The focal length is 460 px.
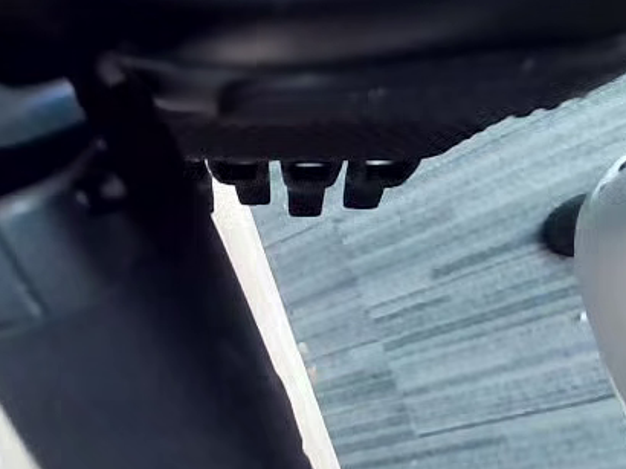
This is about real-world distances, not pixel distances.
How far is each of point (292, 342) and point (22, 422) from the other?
637 mm

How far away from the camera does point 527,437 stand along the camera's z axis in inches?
22.20

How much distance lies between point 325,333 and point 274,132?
62.2cm

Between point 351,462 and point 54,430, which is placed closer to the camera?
point 54,430

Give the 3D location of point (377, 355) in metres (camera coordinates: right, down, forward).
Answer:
(0.090, 0.167, 0.637)

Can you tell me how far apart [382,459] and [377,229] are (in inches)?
12.53

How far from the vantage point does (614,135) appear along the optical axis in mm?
554

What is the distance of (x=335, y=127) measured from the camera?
0.217 ft

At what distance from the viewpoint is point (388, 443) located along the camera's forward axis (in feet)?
2.05

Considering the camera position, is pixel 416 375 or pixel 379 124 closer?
pixel 379 124

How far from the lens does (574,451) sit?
1.791 ft

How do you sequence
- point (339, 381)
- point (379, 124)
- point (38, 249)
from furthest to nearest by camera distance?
point (339, 381) → point (379, 124) → point (38, 249)

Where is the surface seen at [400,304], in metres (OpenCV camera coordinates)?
(0.117, 0.095, 0.629)

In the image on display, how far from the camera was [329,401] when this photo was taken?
2.167ft

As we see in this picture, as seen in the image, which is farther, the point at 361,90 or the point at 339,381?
the point at 339,381

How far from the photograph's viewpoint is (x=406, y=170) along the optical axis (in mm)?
102

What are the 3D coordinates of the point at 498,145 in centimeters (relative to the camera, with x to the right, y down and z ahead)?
(22.1, -10.5, 59.7)

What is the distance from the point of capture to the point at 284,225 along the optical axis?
70.0cm

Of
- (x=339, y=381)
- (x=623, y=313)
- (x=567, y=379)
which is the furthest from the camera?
(x=339, y=381)

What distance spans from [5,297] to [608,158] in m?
0.63

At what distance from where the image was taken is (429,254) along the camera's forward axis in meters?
0.62

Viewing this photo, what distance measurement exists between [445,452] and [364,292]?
0.23m

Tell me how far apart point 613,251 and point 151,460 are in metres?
0.19
